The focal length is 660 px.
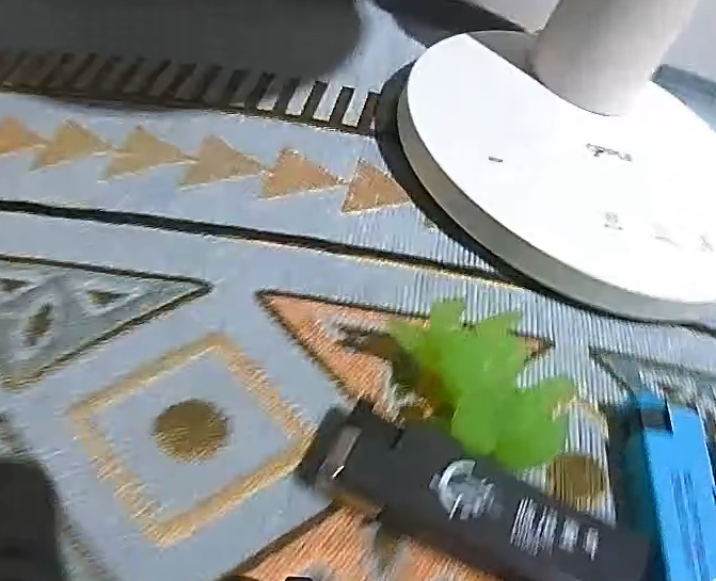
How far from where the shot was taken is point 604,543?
0.445ft

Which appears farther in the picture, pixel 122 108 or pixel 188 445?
pixel 122 108

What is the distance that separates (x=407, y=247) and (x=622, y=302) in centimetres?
6.8

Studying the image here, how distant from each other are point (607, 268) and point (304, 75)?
0.138m

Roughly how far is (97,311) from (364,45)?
0.167 metres

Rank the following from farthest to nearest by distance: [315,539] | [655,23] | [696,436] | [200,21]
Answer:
[200,21]
[655,23]
[696,436]
[315,539]

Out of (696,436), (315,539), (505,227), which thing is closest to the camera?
(315,539)

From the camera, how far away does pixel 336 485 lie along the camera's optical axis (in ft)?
0.449

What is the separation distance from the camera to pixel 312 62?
0.256 meters

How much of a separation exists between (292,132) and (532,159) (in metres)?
0.082

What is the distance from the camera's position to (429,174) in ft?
0.684

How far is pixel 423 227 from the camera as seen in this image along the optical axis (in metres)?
0.207

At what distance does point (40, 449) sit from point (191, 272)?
0.208ft

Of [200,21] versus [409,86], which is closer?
[409,86]

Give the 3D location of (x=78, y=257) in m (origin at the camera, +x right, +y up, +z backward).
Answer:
(-0.080, 0.012, -0.176)

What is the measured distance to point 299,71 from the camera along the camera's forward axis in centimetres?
25.0

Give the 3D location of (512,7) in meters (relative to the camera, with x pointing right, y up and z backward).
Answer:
(0.068, 0.143, -0.299)

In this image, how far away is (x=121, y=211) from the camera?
0.189 metres

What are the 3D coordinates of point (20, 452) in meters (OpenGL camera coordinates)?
(-0.081, -0.033, -0.138)

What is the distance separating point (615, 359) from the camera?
7.39 inches

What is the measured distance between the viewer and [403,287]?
0.189 meters

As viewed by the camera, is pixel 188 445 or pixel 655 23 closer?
pixel 188 445

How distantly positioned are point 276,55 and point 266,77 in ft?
0.053
